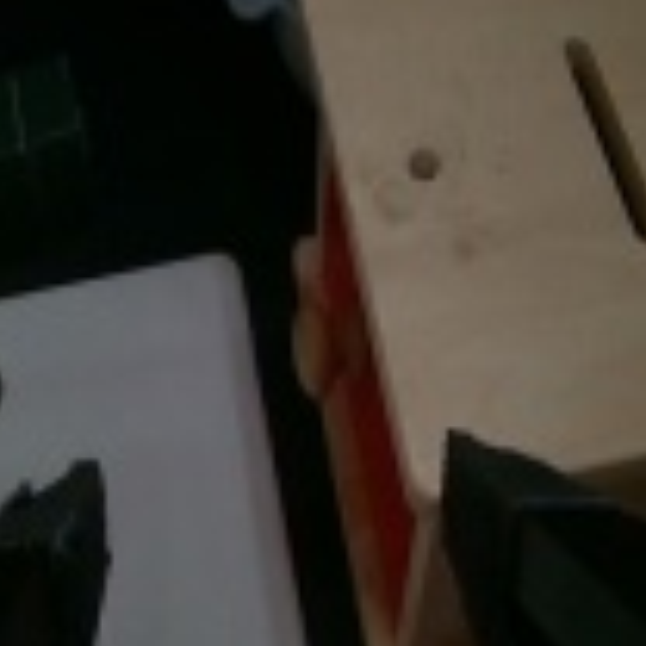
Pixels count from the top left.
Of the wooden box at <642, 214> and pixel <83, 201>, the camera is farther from pixel <83, 201>.
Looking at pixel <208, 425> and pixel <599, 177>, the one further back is pixel <208, 425>.
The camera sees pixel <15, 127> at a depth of 13 inches.
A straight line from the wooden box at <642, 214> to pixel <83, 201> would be 8 inches long.
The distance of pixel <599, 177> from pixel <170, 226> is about 7 inches.
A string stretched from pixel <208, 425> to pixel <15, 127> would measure 4 inches.
